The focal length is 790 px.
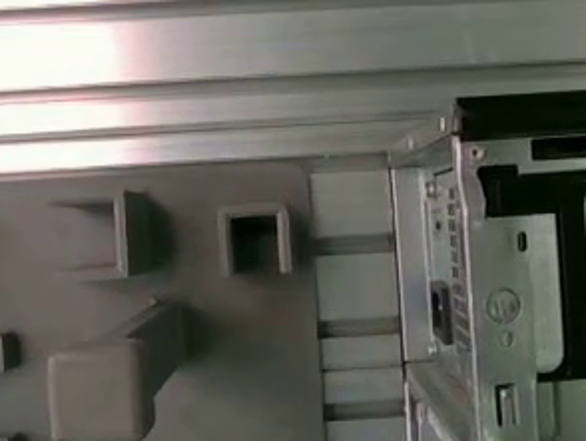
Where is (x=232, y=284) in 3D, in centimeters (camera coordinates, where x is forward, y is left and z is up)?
(37.6, 2.8, -3.0)

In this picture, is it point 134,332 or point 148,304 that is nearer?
point 134,332

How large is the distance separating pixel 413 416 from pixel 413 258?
2.83 inches

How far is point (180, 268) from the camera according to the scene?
1.234 ft

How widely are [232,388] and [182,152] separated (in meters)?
0.114

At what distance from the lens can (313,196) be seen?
1.254 feet

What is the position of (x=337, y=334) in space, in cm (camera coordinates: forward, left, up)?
(38.4, -2.2, -5.5)

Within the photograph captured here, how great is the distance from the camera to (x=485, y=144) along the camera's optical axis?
0.214m

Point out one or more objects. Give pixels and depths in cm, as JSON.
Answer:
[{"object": "grey tray", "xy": [250, 364], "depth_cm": 37.6}]

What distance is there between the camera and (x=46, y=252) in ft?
1.232

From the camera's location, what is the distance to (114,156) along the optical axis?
38.3cm

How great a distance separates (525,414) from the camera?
21.1 cm

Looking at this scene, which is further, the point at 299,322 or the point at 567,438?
the point at 299,322

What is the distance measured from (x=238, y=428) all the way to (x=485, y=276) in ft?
0.658

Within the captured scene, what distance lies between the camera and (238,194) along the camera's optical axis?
0.376 meters

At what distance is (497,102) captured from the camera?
21.2 centimetres

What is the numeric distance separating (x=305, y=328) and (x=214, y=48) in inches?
5.56
